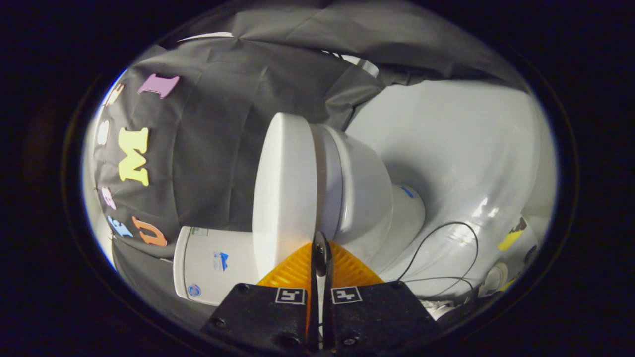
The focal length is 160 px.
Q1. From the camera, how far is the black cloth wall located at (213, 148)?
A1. roughly 75.7 centimeters

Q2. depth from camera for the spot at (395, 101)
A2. roughly 61.5 centimeters

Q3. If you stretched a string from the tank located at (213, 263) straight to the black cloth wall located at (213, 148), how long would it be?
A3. roughly 71.7 centimeters

